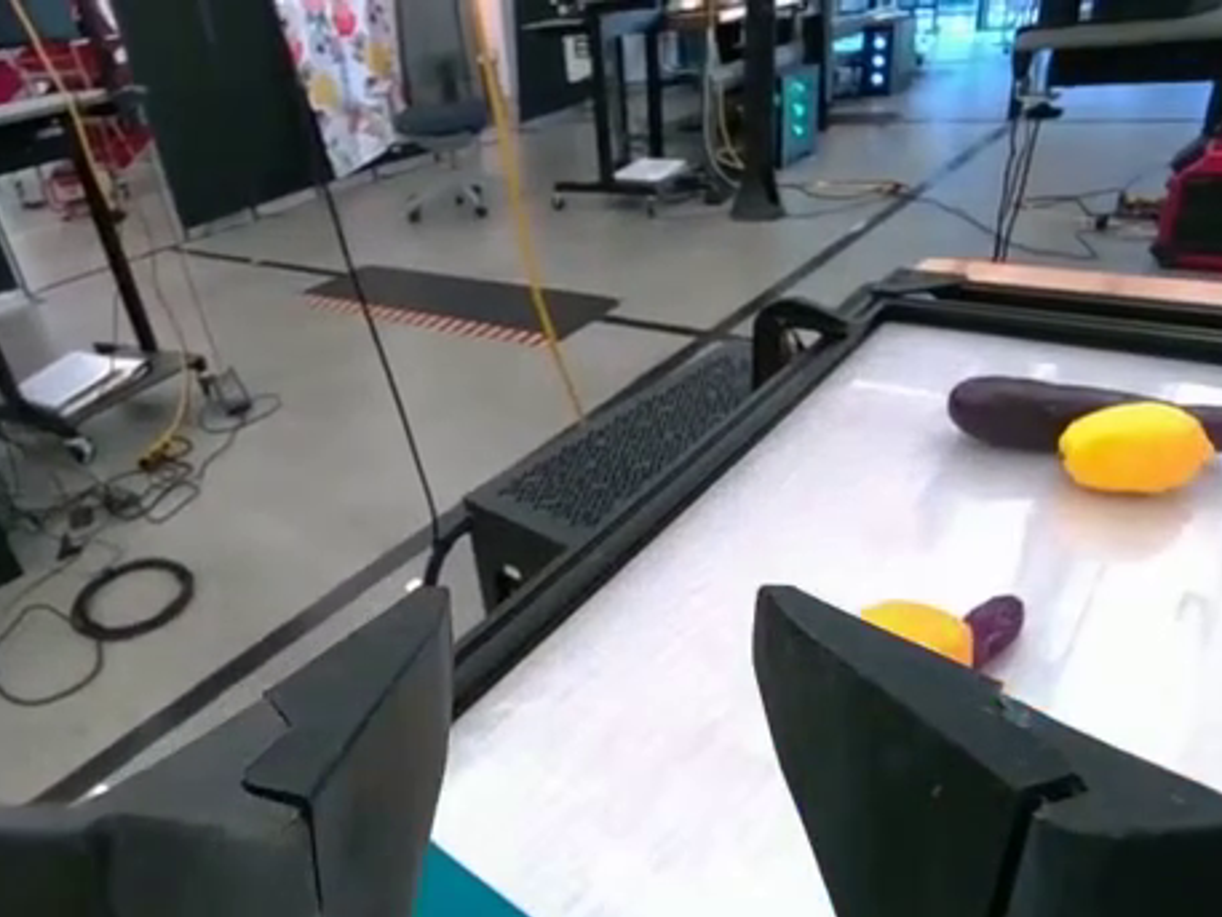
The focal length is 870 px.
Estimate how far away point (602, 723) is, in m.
0.384
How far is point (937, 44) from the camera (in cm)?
573.2
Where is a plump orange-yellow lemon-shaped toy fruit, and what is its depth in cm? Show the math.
Location: (1135, 450)
Edges: (1136, 405), (1136, 493)
Size in pixels = 493 - 405 = 88 px
Actual size ≈ 4.8 cm
Distance = focal length · actual size / size in pixels = 870 · 4.8 / 88 = 47.5 cm
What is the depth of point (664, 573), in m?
0.470
